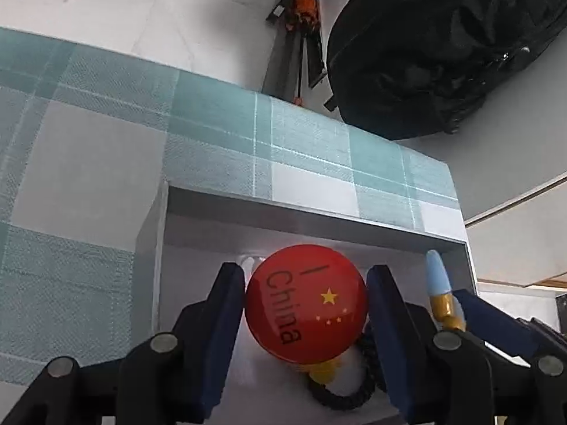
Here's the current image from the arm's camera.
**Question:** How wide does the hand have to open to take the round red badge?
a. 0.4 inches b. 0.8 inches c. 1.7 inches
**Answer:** c

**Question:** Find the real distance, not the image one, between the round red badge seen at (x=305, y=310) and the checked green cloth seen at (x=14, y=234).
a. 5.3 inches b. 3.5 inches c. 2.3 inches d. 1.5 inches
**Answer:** a

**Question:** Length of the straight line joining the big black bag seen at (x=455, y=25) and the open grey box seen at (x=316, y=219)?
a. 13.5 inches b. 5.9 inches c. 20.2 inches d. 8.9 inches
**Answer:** a

